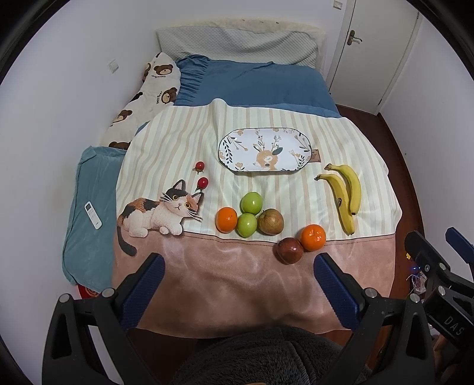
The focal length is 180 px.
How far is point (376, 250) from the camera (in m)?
0.311
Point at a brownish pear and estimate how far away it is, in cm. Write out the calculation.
Pixel: (270, 221)
Edges: (271, 208), (271, 235)
Size in pixels = 235 − 208 = 27 px
Real size ≈ 5.4 cm
Depth = focal length × real size ÷ size in pixels = 180 × 5.4 ÷ 27 = 36.0 cm
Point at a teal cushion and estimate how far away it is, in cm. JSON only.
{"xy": [89, 237], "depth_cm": 59.4}
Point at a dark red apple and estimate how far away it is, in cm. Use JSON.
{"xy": [289, 250], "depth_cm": 32.8}
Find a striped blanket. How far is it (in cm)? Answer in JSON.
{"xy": [296, 120], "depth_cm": 49.0}
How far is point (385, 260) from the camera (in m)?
0.301
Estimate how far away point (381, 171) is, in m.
0.361
